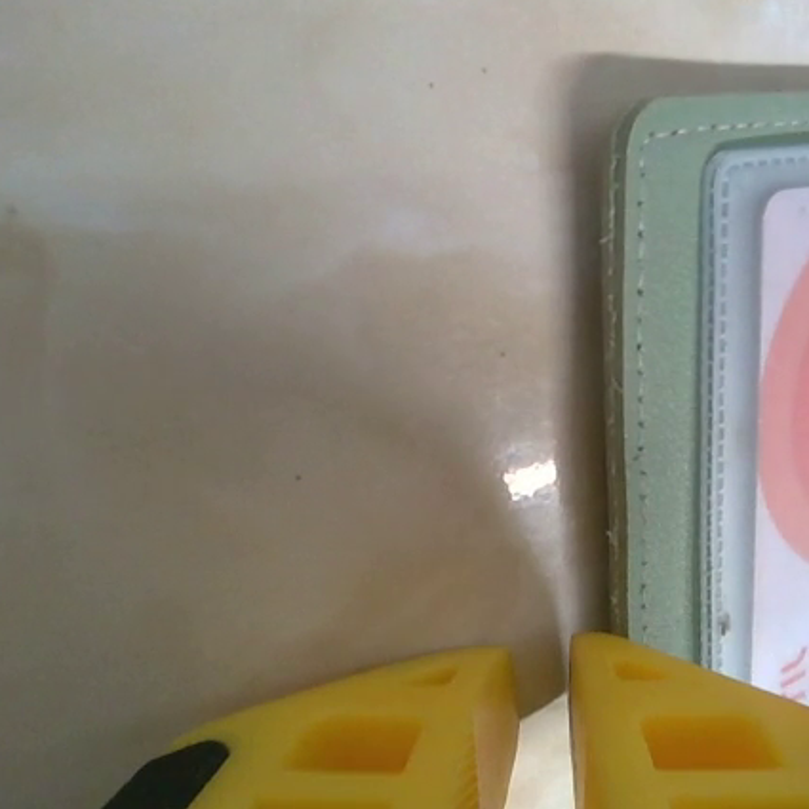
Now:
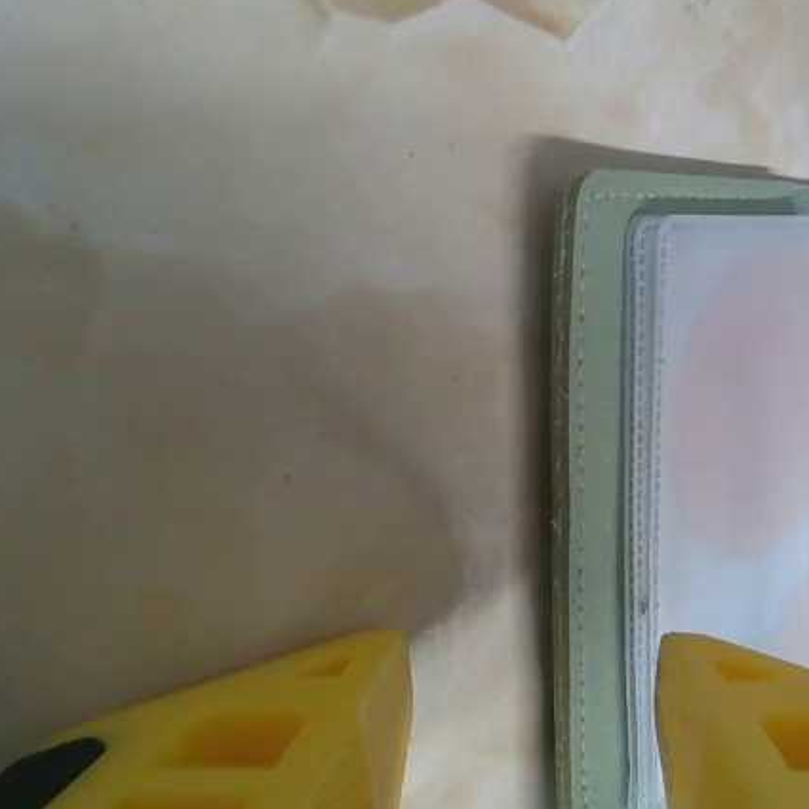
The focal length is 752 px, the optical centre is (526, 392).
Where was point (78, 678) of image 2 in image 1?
[80, 691]
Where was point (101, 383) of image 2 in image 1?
[66, 386]
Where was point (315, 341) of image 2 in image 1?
[319, 322]
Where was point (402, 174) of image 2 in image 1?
[419, 110]
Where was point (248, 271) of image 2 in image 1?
[229, 246]
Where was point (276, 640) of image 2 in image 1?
[299, 648]
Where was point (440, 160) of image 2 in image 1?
[470, 89]
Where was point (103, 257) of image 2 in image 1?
[51, 244]
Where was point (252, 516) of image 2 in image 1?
[259, 521]
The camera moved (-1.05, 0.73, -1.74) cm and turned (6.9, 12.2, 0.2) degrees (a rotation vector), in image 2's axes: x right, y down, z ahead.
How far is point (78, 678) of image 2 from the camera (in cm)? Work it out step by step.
In image 1: (80, 691)
Lens distortion: small
With the camera's turn undone = (80, 691) rotated by (-6.9, -12.2, -0.2) degrees = (-213, 872)
Disparity in x = -213 - 78 = -291 px
Pixels from centre = -213 - 526 = -739 px
Depth = (focal length * move right - pixels from centre * move ahead) / disparity = (752 * (-1.05) - (-739) * (-1.74)) / (-291) = (-789.6 - 1285.86) / (-291) = -2075.46 / (-291) = 7.1 cm
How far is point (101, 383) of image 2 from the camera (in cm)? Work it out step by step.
In image 1: (66, 386)
Lens distortion: small
With the camera's turn undone = (66, 386) rotated by (-6.9, -12.2, -0.2) degrees = (-196, 487)
Disparity in x = -196 - 101 = -297 px
Pixels from centre = -196 - 526 = -722 px
Depth = (focal length * move right - pixels from centre * move ahead) / disparity = (752 * (-1.05) - (-722) * (-1.74)) / (-297) = (-789.6 - 1256.28) / (-297) = -2045.88 / (-297) = 6.9 cm
